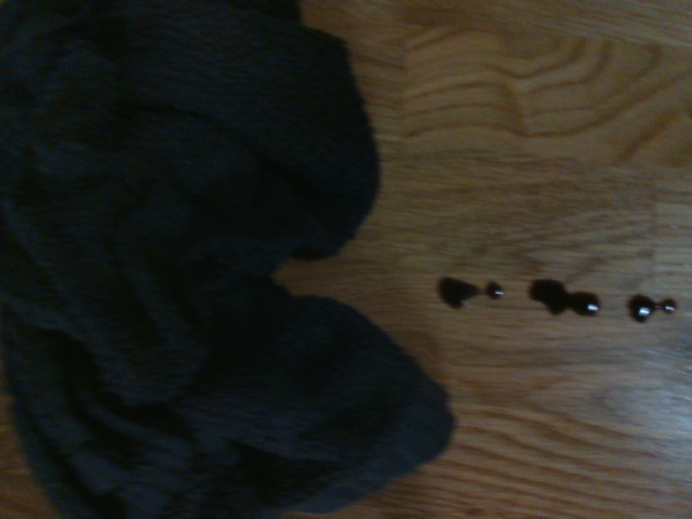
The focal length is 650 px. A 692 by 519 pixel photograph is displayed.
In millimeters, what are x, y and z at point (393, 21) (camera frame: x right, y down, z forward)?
(19, -98, 278)

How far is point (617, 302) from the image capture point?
267mm

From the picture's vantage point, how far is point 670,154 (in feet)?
0.886

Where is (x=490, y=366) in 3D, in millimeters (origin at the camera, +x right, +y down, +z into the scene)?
(58, 46, 267)

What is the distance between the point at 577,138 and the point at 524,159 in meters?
0.023

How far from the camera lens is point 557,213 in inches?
10.63

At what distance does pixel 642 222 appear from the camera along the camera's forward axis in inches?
10.57

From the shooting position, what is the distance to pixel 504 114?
273 mm

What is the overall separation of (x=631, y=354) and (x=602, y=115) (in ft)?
0.322

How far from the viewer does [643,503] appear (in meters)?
0.262

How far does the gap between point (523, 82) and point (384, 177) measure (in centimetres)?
7.0

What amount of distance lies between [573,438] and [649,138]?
0.126 meters

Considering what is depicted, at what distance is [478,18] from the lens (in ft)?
0.905

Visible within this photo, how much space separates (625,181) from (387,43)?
0.113 metres

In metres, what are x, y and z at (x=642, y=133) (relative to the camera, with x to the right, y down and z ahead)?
(0.121, -0.049, 0.271)

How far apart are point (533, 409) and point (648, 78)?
0.471ft

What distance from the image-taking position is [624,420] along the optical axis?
264mm

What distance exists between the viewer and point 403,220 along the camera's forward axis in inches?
10.72
